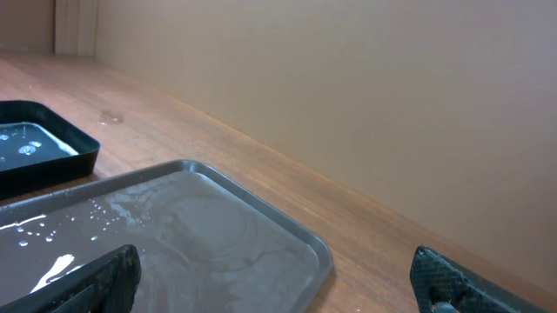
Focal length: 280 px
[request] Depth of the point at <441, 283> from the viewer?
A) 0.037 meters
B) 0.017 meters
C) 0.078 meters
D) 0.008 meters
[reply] C)
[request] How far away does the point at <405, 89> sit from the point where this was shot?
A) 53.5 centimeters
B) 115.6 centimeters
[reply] A)
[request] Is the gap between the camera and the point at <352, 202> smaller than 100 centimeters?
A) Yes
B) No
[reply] A)
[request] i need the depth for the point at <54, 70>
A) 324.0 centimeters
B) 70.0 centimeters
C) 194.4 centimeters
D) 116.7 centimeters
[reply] B)
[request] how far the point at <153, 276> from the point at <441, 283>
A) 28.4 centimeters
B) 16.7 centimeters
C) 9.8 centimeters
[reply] A)
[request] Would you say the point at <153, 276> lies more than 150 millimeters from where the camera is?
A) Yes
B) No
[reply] A)
